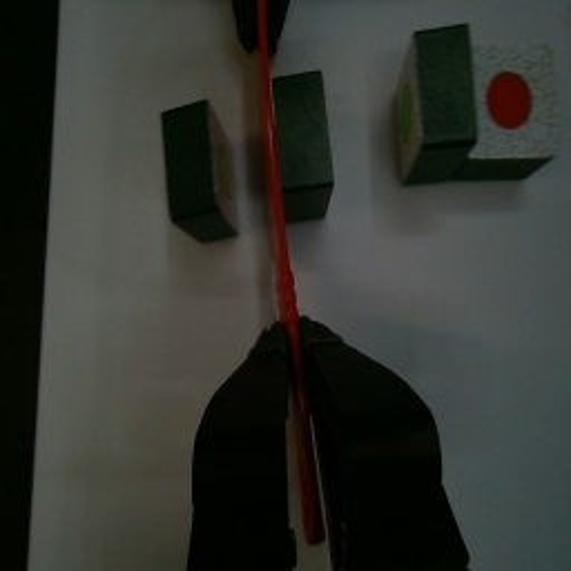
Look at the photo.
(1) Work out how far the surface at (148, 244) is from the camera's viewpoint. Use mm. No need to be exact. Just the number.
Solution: 170
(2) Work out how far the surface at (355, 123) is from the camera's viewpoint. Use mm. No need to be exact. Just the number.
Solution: 164
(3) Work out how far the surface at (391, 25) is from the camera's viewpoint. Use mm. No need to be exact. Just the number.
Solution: 165
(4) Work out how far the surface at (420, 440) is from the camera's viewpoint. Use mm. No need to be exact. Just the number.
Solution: 72
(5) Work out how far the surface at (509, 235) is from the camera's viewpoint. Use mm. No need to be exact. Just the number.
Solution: 155
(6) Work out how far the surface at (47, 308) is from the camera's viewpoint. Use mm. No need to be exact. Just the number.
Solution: 173
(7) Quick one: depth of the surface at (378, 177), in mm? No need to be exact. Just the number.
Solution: 162
